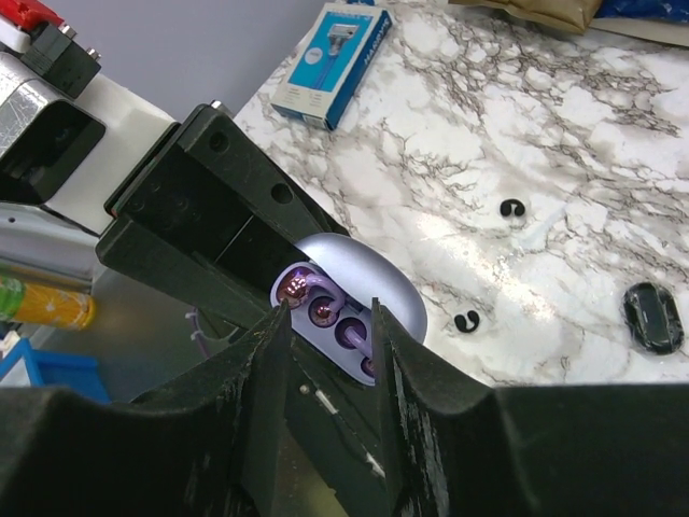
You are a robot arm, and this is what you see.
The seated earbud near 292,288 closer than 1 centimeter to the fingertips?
Nope
